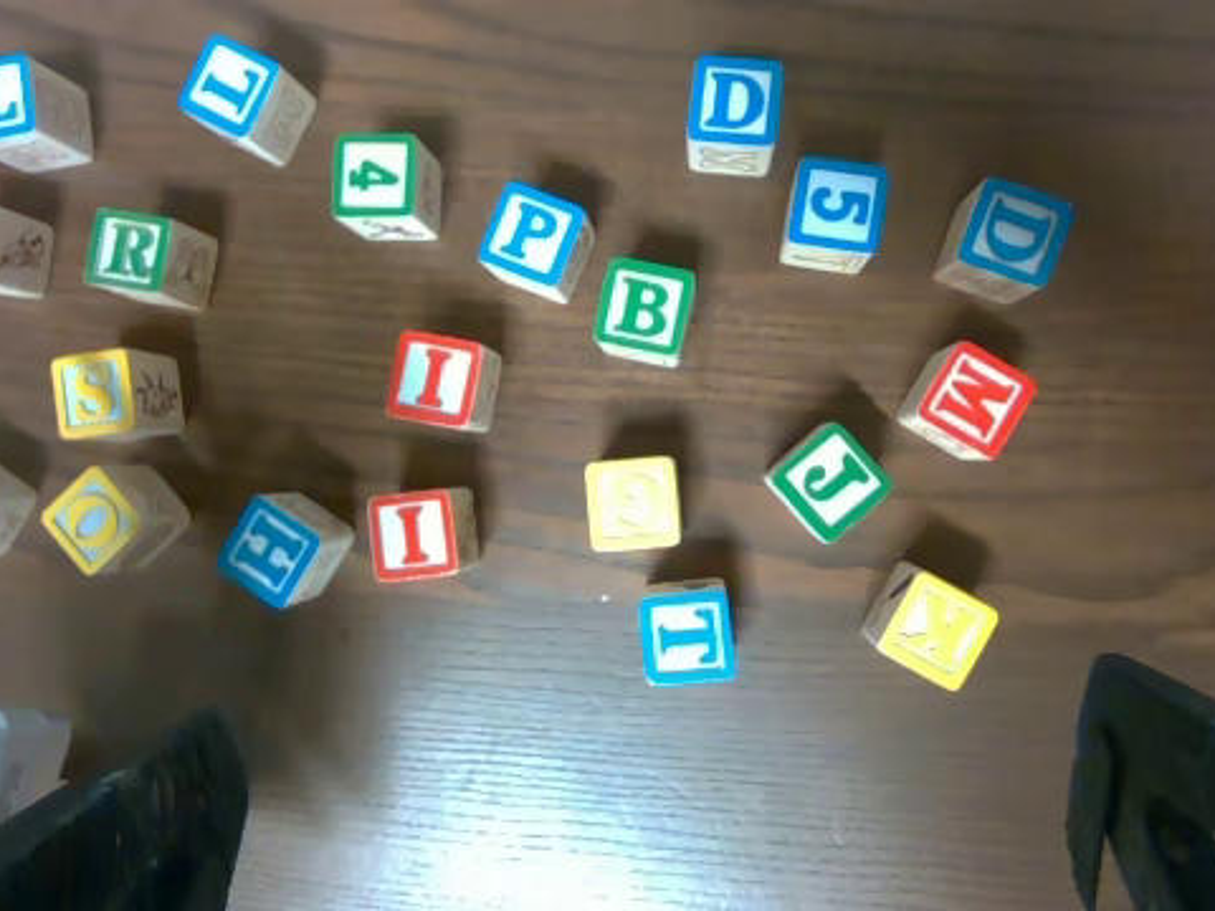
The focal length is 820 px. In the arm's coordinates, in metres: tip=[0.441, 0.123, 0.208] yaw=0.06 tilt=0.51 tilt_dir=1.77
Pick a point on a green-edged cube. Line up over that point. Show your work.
Green-edged cube: pixel (646, 302)
Spot straight below the gripper: (678, 594)
Offset right in the image ≈ -0.011 m
Offset up in the image ≈ 0.099 m
Image right, in the arm's axes = (cos(yaw), sin(yaw)) = (cos(0.06), sin(0.06)) = (0.998, 0.060)
Image up, in the arm's axes = (-sin(yaw), cos(yaw)) = (-0.060, 0.998)
Move = offset right × image right + offset up × image up = -0.011 × (0.998, 0.060) + 0.099 × (-0.060, 0.998) = (-0.017, 0.098) m
New position = tip + move = (0.441, 0.123) + (-0.017, 0.098) = (0.424, 0.221) m
Length of the move = √((-0.017)² + 0.098²) = 0.099 m
Lined up already (within 0.02 m)? 0.099 ≥ 0.02, so no
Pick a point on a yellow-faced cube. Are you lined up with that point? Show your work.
Yellow-faced cube: pixel (634, 517)
Spot straight below the gripper: (678, 594)
Offset right in the image ≈ -0.015 m
Offset up in the image ≈ 0.026 m
Image right, in the arm's axes = (cos(yaw), sin(yaw)) = (cos(0.06), sin(0.06)) = (0.998, 0.060)
Image up, in the arm's axes = (-sin(yaw), cos(yaw)) = (-0.060, 0.998)
Move = offset right × image right + offset up × image up = -0.015 × (0.998, 0.060) + 0.026 × (-0.060, 0.998) = (-0.017, 0.025) m
New position = tip + move = (0.441, 0.123) + (-0.017, 0.025) = (0.424, 0.148) m
Length of the move = √((-0.017)² + 0.025²) = 0.030 m
Lined up (within 0.02 m)? 0.030 ≥ 0.02, so no
